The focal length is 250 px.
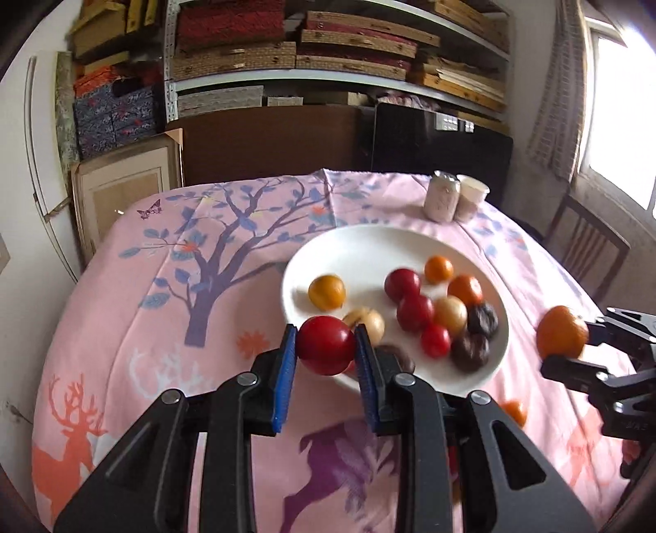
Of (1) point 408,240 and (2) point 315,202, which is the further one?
(2) point 315,202

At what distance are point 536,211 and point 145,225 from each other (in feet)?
6.023

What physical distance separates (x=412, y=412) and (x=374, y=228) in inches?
12.11

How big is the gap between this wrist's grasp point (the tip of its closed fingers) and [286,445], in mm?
111

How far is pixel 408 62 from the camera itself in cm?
92.8

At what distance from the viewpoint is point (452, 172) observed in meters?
1.167

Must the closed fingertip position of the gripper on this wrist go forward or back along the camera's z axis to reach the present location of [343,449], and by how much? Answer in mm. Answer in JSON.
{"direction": "forward", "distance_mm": 31}

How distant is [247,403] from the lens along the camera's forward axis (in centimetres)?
7.2

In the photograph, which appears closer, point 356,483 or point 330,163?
point 356,483

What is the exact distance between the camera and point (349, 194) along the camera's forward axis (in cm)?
50.7

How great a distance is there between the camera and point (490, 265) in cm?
35.7

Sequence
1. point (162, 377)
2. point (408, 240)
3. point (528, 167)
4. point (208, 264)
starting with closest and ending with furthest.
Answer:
1. point (162, 377)
2. point (208, 264)
3. point (408, 240)
4. point (528, 167)

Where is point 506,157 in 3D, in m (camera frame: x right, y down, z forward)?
(1.134, -0.703, 1.153)

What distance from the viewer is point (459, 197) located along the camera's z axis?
438 millimetres

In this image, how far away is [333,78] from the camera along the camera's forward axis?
89.6 centimetres

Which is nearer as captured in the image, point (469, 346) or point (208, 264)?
point (469, 346)

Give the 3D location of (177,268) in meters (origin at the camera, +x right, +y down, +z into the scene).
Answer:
(-0.201, -0.002, 0.305)

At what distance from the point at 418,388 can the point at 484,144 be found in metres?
1.550

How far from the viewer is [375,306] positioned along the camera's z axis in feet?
0.895

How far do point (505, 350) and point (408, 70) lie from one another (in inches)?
53.81

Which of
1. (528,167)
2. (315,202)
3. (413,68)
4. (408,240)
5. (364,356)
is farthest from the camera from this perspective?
(528,167)

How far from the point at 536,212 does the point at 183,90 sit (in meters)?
2.022

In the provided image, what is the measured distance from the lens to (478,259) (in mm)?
368

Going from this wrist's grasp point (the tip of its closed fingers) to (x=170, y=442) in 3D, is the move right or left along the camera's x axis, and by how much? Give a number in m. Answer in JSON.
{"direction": "left", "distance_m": 0.041}

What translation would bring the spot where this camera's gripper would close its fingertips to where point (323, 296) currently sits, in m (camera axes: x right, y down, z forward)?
(-0.001, -0.010, 0.114)

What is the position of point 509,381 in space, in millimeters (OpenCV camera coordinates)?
(203, 122, 201)

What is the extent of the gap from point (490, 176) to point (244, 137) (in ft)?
4.551
